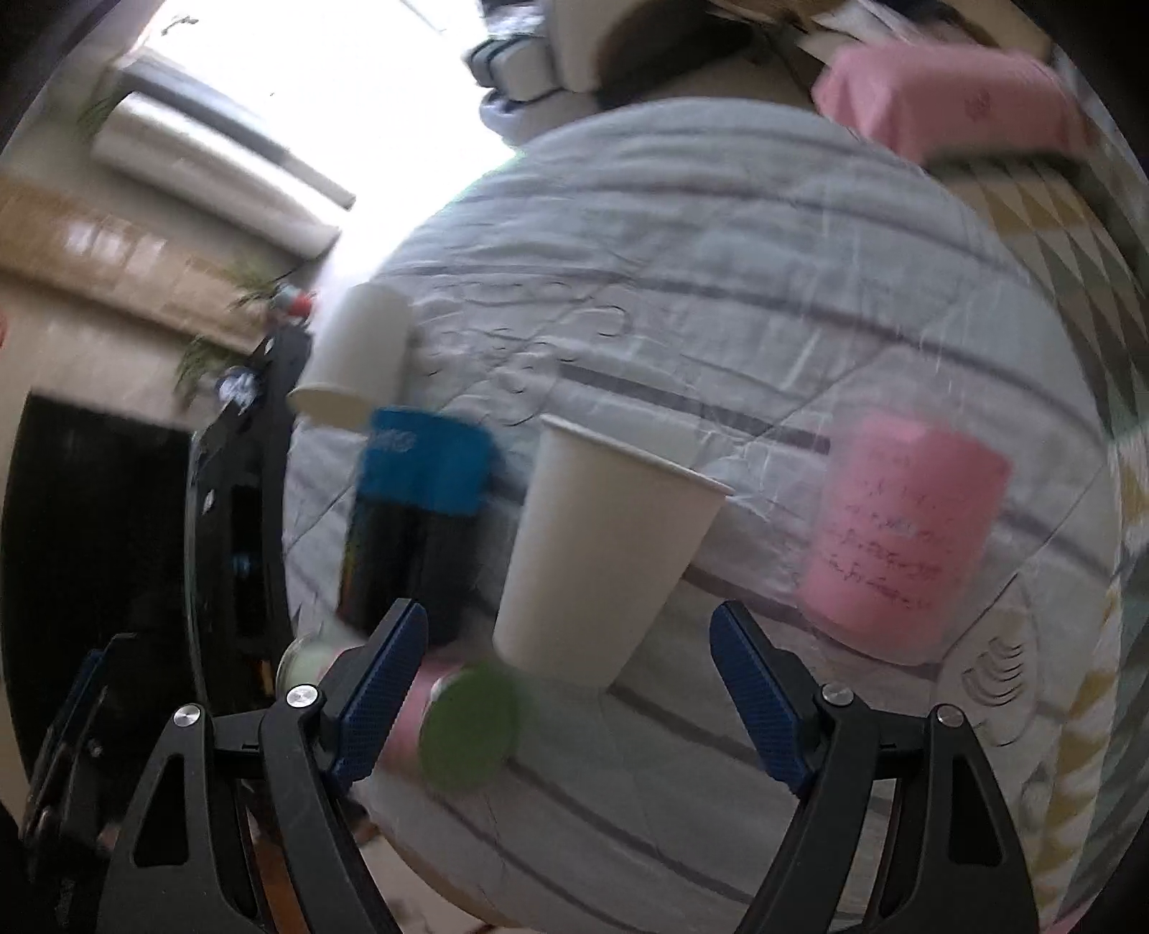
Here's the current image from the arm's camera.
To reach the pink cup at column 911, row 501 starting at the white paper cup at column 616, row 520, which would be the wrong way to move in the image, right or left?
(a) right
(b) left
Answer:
b
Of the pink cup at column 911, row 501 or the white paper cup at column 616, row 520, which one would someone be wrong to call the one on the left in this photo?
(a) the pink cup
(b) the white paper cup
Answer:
a
